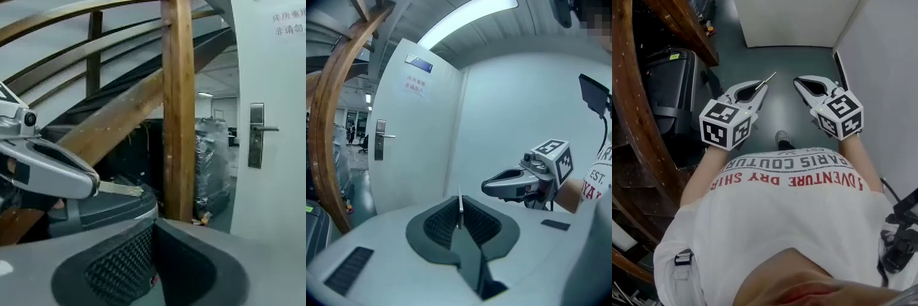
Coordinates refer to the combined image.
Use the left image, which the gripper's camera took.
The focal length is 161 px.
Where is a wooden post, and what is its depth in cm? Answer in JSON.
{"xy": [179, 82], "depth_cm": 95.1}
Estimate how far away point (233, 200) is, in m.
1.925
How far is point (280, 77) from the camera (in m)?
0.643
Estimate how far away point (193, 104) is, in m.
1.045
